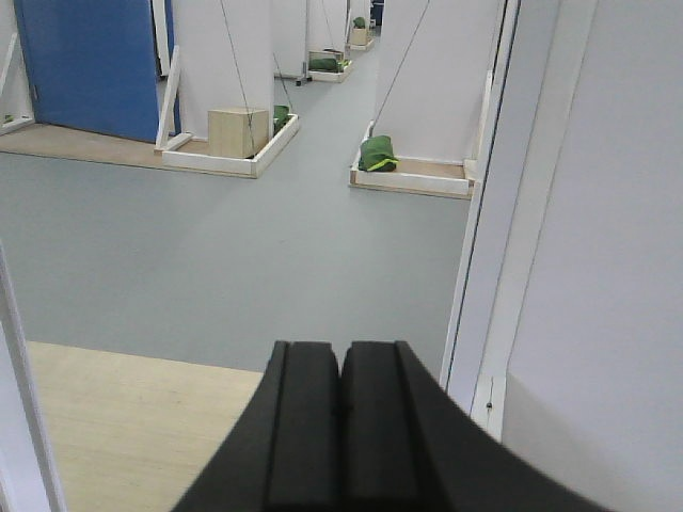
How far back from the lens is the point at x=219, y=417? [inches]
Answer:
About 50.8 inches.
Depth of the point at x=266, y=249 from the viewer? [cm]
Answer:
About 212.0 centimeters.
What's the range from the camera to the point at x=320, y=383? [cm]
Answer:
About 9.4 centimeters.
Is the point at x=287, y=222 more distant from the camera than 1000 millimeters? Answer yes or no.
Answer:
Yes.
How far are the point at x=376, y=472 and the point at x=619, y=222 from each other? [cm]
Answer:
About 52.2 centimeters.
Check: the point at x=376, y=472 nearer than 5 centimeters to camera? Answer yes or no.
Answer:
No.
